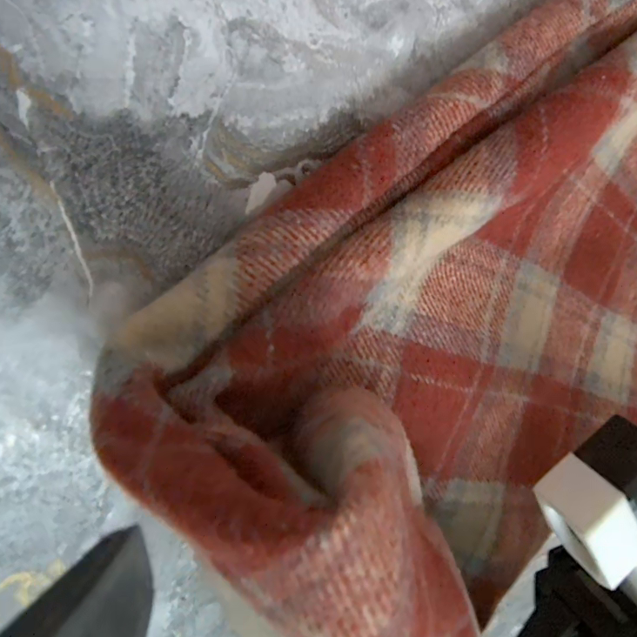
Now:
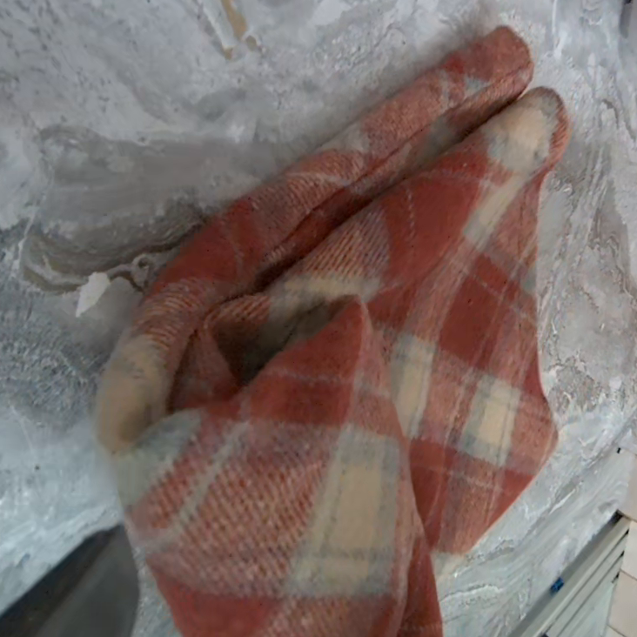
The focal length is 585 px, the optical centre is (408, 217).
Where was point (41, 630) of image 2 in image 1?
on the gripper
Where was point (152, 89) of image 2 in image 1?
out of view
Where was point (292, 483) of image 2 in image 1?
moved
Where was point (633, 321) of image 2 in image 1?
out of view
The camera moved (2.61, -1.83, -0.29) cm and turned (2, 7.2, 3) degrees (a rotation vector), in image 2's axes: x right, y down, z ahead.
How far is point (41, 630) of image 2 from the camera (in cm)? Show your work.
In image 1: it moves with the camera, so can't triangulate
Depth by eye ≈ 7.2 cm
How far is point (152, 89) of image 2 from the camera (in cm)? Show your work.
In image 1: out of view, so can't triangulate
Depth by eye ≈ 16.7 cm
